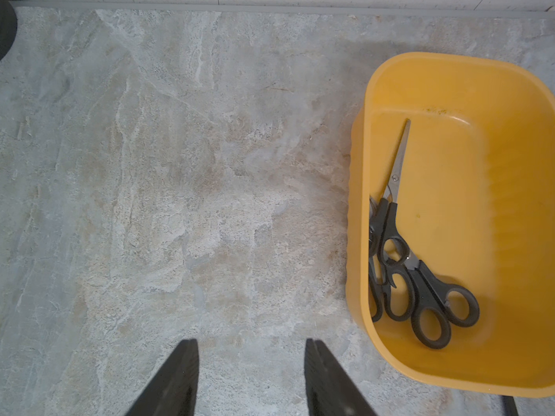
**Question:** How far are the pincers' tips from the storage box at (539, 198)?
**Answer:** 275 millimetres, roughly.

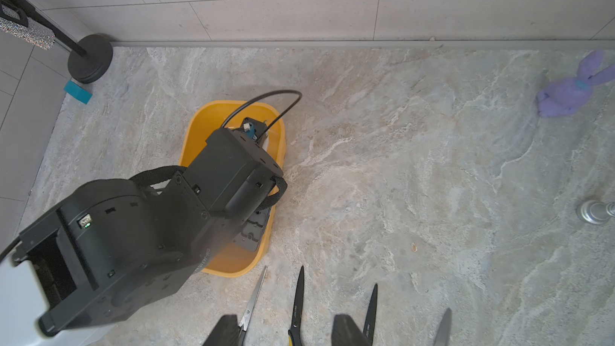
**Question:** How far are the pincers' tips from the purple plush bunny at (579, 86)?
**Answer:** 441 millimetres, roughly.

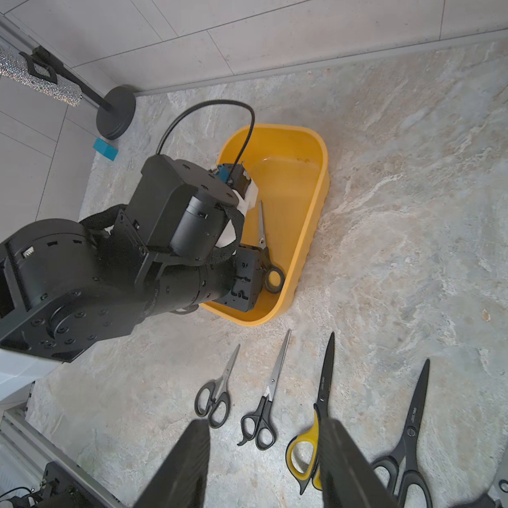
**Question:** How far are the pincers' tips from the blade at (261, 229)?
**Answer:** 363 millimetres, roughly.

